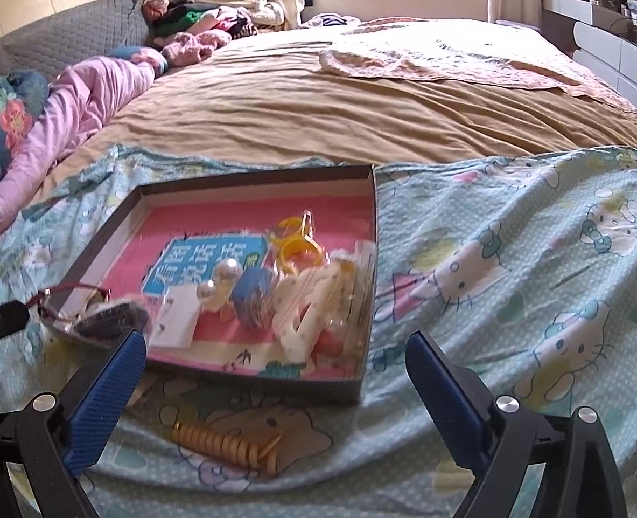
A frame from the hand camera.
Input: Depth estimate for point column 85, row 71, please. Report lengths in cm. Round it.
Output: Point column 85, row 71 sits about 73 centimetres away.
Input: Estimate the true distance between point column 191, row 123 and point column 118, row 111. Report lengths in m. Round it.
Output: approx 0.54 metres
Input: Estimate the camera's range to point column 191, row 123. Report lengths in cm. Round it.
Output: Depth: 62 centimetres.
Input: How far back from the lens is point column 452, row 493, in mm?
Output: That's 144 millimetres.
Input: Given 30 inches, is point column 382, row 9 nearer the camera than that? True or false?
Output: False
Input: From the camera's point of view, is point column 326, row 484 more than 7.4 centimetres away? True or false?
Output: True
